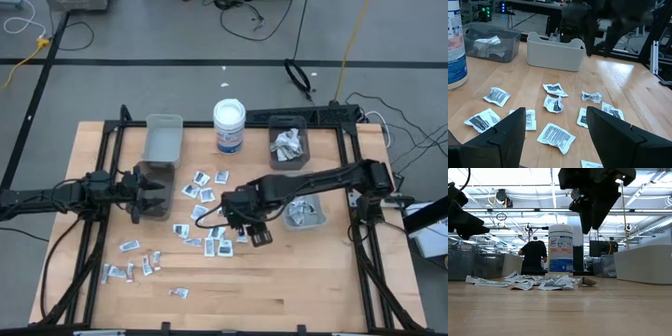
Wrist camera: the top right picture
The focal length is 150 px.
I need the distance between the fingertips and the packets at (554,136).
16.7 cm
